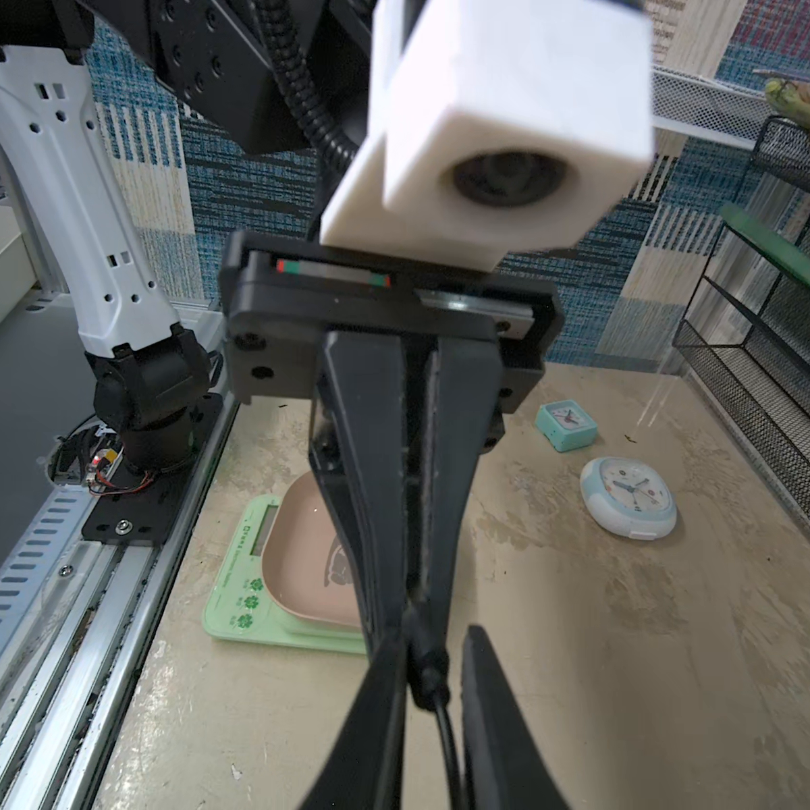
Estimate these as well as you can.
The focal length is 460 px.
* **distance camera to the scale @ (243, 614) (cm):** 37.2
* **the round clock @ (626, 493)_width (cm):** 10.6
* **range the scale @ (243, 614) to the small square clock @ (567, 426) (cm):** 42.7
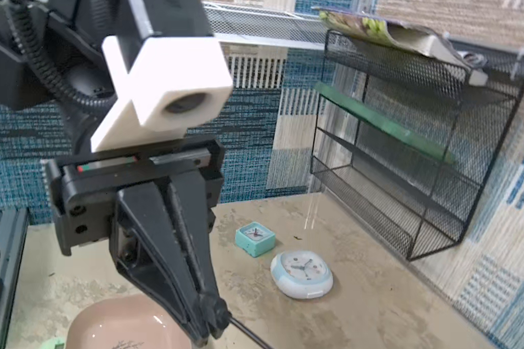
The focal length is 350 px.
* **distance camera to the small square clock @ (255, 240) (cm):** 68.9
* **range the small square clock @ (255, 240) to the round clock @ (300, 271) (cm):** 11.6
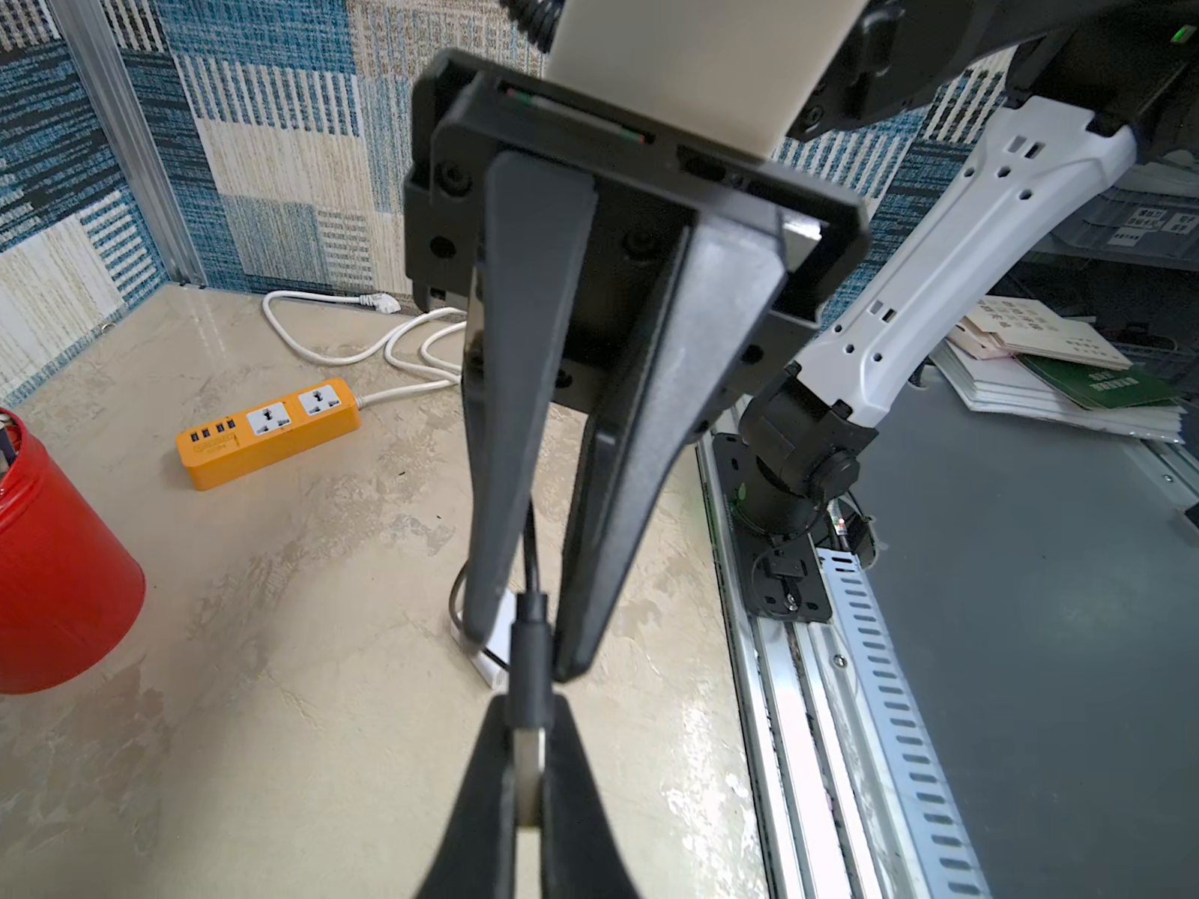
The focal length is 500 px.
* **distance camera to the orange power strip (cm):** 47.1
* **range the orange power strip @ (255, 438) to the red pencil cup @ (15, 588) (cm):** 20.0
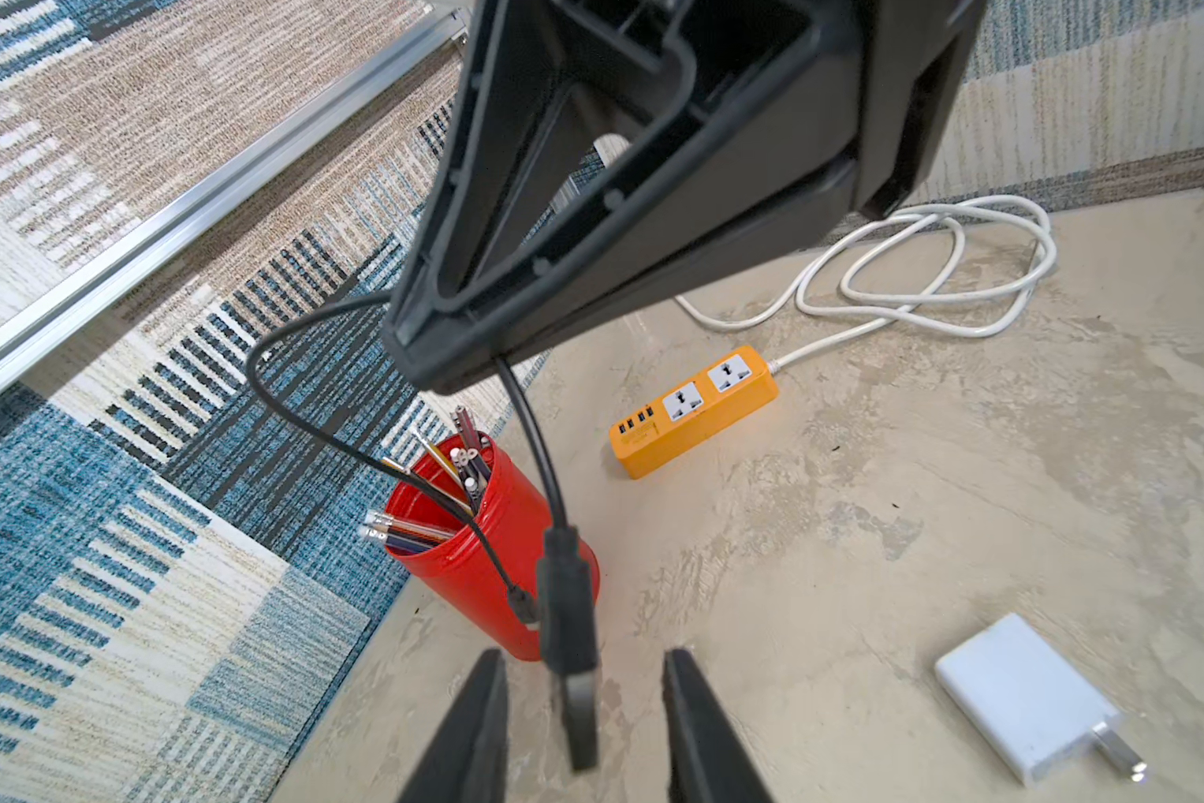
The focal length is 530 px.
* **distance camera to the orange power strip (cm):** 48.2
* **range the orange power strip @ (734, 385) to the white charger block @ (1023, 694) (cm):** 27.7
